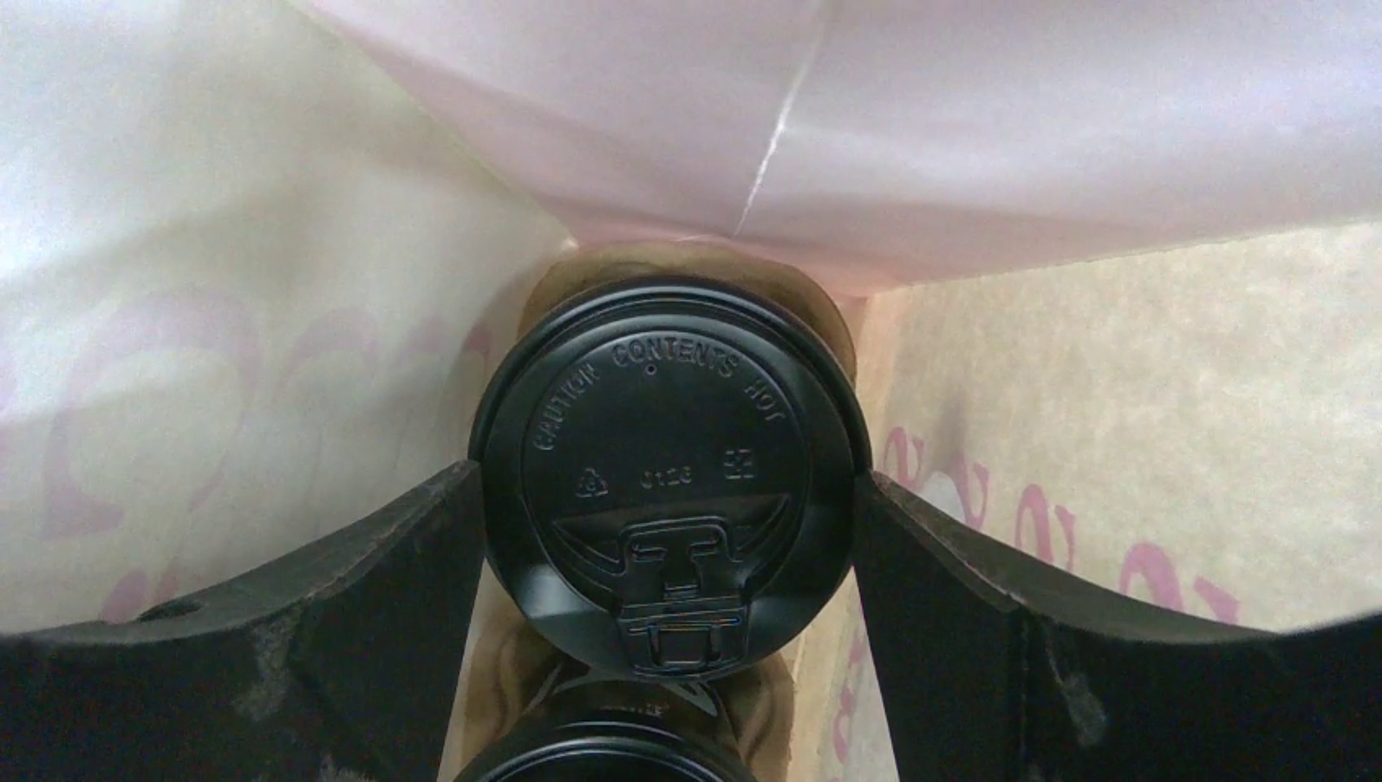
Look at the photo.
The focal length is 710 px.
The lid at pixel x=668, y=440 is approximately 8 cm in width.
